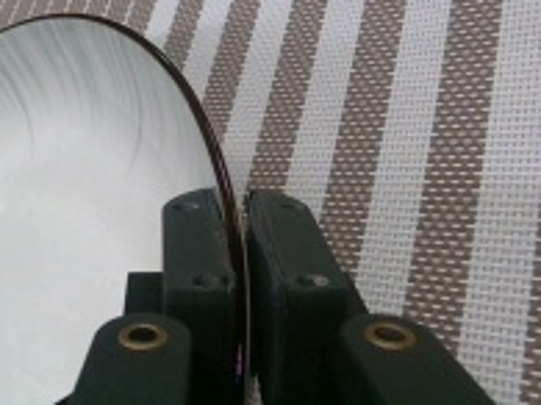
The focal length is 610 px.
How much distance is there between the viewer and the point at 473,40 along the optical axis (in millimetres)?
148

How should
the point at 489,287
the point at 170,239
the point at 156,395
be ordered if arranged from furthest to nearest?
the point at 489,287, the point at 170,239, the point at 156,395

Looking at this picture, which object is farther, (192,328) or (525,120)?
(525,120)

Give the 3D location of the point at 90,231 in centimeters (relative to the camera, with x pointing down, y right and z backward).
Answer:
(0.9, -5.3, -17.1)

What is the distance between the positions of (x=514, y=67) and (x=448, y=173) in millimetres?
28

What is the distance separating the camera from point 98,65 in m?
0.165

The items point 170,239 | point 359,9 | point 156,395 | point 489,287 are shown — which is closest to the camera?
point 156,395

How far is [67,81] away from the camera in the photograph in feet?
0.569

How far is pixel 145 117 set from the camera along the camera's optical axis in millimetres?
162

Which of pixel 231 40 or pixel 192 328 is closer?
pixel 192 328

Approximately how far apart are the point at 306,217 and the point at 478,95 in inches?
2.57

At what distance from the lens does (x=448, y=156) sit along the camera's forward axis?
0.139 metres

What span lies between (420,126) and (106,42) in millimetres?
83

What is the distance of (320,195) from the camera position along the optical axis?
149 millimetres

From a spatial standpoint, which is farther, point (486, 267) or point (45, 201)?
point (45, 201)

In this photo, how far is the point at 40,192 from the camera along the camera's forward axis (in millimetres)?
184

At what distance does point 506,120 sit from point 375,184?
30 millimetres

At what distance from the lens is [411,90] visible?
15.0cm

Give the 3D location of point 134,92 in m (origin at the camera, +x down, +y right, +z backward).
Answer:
(-0.030, -0.037, -0.161)

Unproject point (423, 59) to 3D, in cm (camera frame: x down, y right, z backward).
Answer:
(-3.4, 3.6, -15.2)

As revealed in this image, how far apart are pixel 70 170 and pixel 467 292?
0.117 metres

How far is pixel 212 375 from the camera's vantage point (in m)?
0.077

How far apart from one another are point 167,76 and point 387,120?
54 millimetres
